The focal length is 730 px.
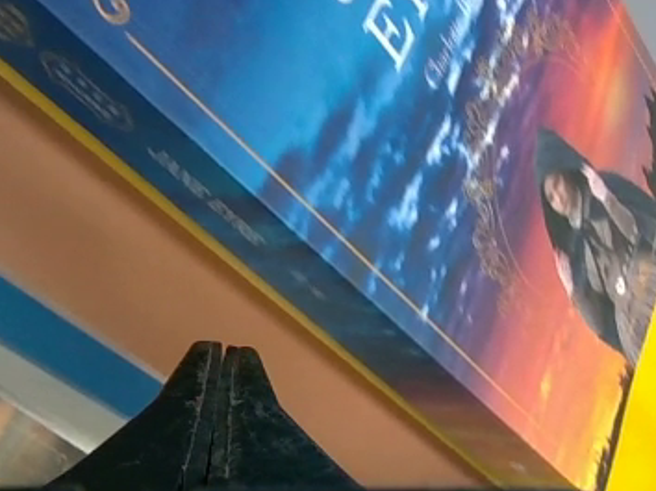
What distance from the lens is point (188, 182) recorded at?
0.14 meters

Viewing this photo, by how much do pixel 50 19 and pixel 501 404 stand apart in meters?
0.14

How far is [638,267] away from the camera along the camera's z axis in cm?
23.7

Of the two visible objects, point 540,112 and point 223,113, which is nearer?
point 223,113

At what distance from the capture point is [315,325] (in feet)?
0.58

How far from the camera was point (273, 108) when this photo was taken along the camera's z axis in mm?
138

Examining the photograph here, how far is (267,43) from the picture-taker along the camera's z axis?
0.14 meters

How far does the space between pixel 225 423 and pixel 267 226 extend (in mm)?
54

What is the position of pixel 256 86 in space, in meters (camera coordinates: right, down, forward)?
(-0.013, -0.030, 0.136)

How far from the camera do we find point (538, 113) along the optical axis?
0.20m

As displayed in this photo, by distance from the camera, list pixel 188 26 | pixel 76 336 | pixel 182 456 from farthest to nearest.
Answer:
1. pixel 76 336
2. pixel 188 26
3. pixel 182 456

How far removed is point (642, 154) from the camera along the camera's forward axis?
0.25 meters

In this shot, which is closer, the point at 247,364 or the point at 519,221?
the point at 247,364

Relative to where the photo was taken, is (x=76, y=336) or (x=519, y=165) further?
(x=76, y=336)

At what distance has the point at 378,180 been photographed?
0.517 feet

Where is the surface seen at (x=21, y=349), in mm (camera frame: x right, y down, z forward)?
(-170, 57, 384)

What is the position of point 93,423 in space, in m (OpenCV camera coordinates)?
(-0.141, 0.107, 0.419)

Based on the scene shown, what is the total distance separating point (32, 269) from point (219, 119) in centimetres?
16.1

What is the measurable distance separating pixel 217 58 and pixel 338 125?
0.101 feet

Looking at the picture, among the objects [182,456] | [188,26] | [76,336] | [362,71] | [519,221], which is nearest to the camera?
[182,456]

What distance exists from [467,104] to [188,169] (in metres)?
0.08

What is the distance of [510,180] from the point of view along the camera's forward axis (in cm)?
19.2

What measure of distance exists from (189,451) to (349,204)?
7.5 centimetres
